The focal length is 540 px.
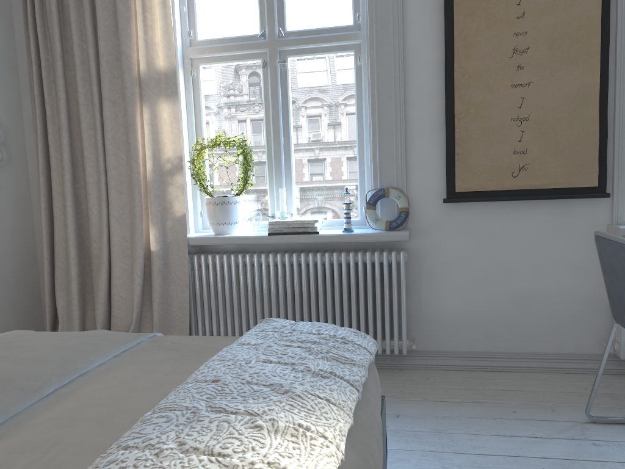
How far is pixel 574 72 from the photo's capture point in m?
2.60

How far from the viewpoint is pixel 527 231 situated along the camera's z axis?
2766 mm

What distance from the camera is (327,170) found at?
305 cm

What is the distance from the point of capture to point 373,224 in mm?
2802

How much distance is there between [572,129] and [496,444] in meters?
1.54

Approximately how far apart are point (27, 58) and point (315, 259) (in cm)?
188

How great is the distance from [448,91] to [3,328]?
275 centimetres

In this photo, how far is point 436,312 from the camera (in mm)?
2905

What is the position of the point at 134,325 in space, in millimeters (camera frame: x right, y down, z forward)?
(-946, 433, 2879)

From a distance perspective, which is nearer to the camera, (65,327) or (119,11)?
(119,11)

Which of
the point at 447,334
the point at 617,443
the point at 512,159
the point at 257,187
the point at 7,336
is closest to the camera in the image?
the point at 7,336

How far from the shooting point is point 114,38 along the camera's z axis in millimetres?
2830

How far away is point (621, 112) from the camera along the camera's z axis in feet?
8.52

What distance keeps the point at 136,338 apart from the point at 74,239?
144 centimetres

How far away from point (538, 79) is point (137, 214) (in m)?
2.13

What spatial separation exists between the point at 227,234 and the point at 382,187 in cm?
89

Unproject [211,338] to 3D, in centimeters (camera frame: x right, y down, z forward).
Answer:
(-33, 30, 174)

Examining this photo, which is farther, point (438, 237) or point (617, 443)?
point (438, 237)

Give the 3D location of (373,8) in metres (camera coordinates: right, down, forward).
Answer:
(0.31, -1.20, 2.76)

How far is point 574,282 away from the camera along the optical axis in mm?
2751

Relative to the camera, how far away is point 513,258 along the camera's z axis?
2.79m

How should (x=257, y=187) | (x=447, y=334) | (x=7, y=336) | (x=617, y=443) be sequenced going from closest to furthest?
(x=7, y=336) → (x=617, y=443) → (x=447, y=334) → (x=257, y=187)

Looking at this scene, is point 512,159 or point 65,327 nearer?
point 512,159
